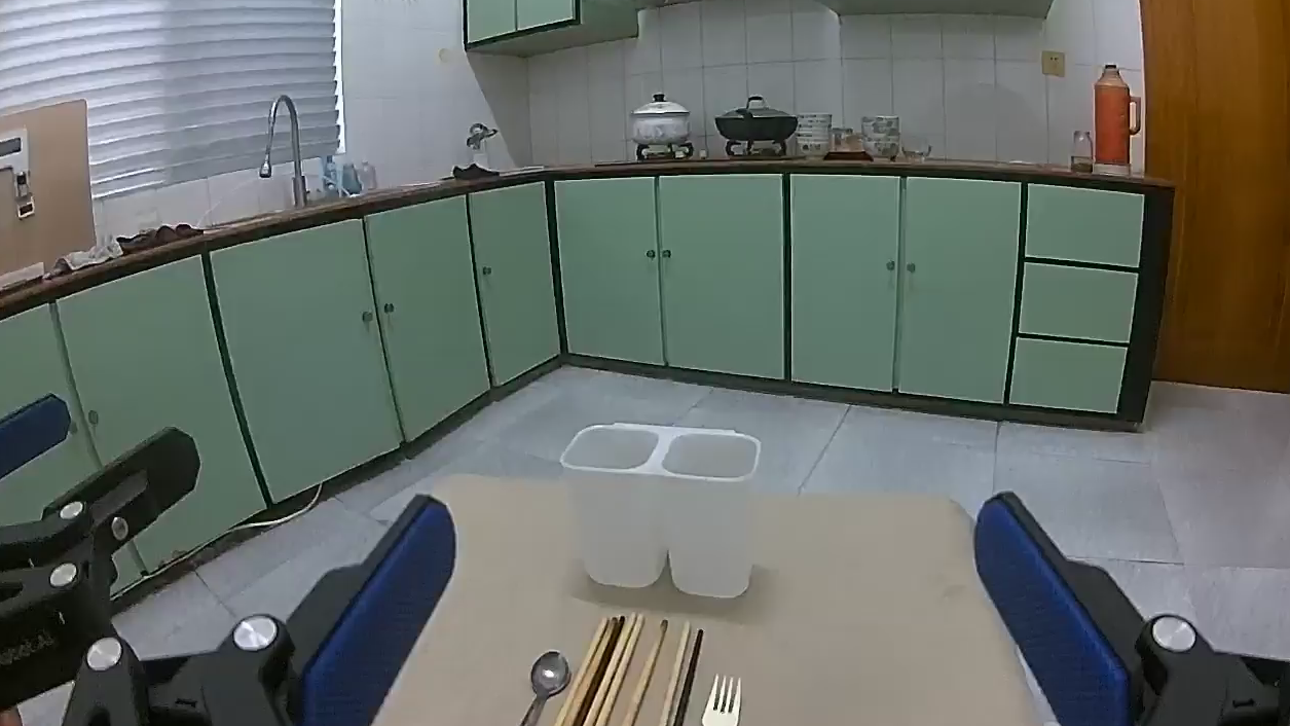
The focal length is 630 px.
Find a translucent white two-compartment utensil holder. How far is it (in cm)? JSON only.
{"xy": [659, 496], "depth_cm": 46.2}
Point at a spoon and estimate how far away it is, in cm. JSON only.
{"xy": [550, 672], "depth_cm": 39.7}
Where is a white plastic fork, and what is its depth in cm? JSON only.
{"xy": [722, 714], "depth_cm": 36.6}
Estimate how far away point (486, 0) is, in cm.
230.1
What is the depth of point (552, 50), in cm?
270.5
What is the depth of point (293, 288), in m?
1.358
